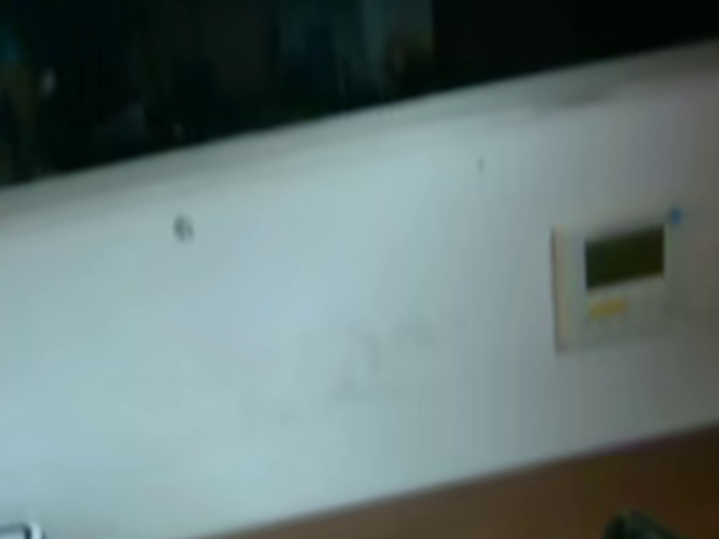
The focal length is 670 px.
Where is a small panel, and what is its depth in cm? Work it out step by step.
Location: (616, 278)
Endpoints: (556, 288), (677, 271)
Apparent size = √((677 - 556)² + (288 - 271)²) = 122 px
Actual size ≈ 12.2 cm
Depth = focal length · actual size / apparent size = 670 · 12.2 / 122 = 67.0 cm
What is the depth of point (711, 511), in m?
0.606
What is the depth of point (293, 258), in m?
0.621
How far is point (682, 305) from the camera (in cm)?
66.9
